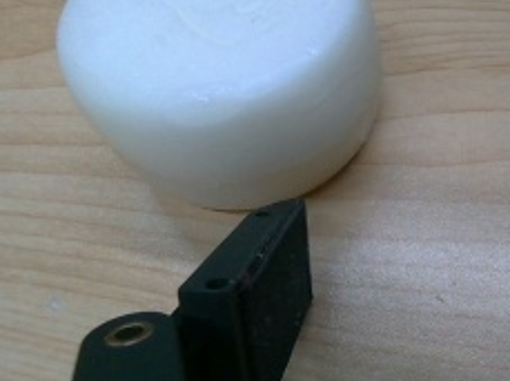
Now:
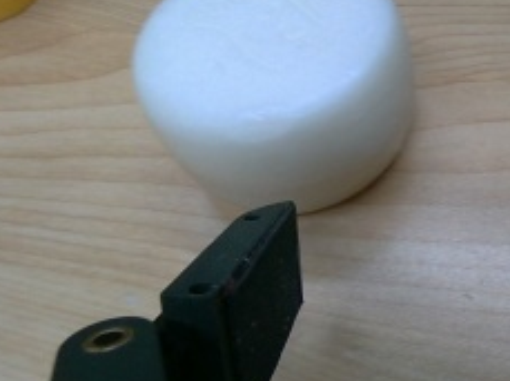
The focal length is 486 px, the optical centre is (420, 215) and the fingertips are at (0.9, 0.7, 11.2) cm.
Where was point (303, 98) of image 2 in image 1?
[256, 78]
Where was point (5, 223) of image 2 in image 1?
out of view
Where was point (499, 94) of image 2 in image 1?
[472, 83]
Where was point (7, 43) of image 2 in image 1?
out of view
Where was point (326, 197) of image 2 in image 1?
[283, 190]
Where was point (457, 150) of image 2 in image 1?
[428, 141]
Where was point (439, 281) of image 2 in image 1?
[408, 283]
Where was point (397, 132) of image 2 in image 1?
[362, 120]
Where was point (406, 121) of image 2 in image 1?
[372, 109]
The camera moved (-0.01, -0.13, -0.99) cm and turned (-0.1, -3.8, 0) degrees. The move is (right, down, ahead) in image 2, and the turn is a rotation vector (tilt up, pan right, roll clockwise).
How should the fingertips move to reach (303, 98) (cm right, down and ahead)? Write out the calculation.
Match in image 1: (256, 78)
Lens distortion: small
With the camera's turn undone = (256, 78) rotated by (0.1, 3.8, 0) degrees = (291, 80)
Parallax in y = 80 − 98 = -18 px
Pixels from centre = 80 − 215 = -135 px
Depth = (focal length × move down − pixels from centre × move ahead) ÷ parallax = (486 × (-0.13) − (-135) × (-0.99)) ÷ (-18) = (-63.18 − 133.65) ÷ (-18) = -196.83 ÷ (-18) = 10.9 cm
Right of the camera = (x − centre x) × depth ÷ focal length = (303 − 420) × 10.9 ÷ 486 = -2.6 cm
Down from the camera = (y − centre y) × depth ÷ focal length = (98 − 215) × 10.9 ÷ 486 = -2.6 cm
From the fingertips = (right, down, depth) − fingertips = (-2.6, -2.6, 10.9) − (0.9, 0.7, 11.2) = (-3.5, -3.3, -0.3) cm
Between the fingers? no
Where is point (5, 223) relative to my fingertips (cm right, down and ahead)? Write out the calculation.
Match in image 1: out of view, so can't triangulate
Depth ≈ 13.2 cm
Right of the camera = (x − centre x) × depth ÷ focal length = (5 − 420) × 13.2 ÷ 486 = -11.3 cm
Down from the camera = (y − centre y) × depth ÷ focal length = (223 − 215) × 13.2 ÷ 486 = 0.2 cm
From the fingertips = (right, down, depth) − fingertips = (-11.3, 0.2, 13.2) − (0.9, 0.7, 11.2) = (-12.2, -0.5, 2.0) cm
Between the fingers? no
